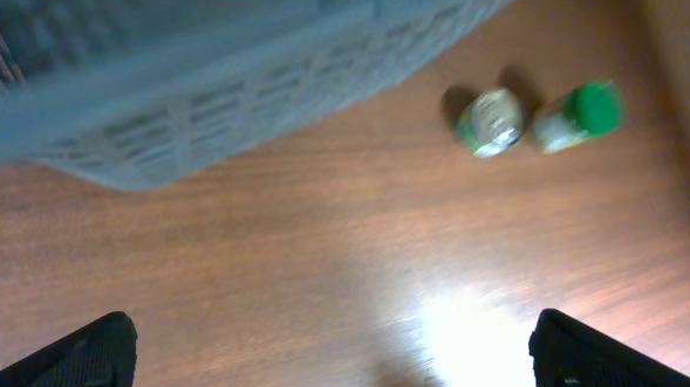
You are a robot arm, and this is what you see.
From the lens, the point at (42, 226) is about 318 mm away.
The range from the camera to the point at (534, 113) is 530 mm.
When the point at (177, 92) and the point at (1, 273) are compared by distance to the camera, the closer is the point at (177, 92).
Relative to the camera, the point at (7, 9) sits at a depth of 315 mm.
